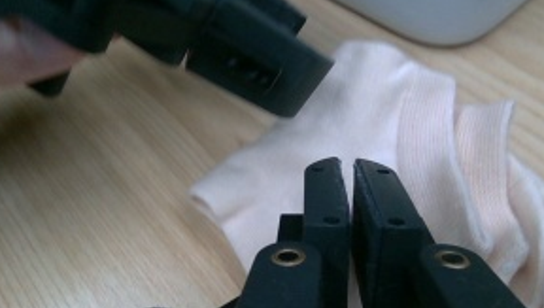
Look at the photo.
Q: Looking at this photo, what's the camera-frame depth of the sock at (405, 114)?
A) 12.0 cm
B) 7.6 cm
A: A)
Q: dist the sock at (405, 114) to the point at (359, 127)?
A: 1.4 cm
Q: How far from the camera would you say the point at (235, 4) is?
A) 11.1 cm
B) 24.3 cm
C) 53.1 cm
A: A)
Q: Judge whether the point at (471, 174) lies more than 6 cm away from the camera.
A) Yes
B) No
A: A)
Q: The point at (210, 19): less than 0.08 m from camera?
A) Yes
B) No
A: B)
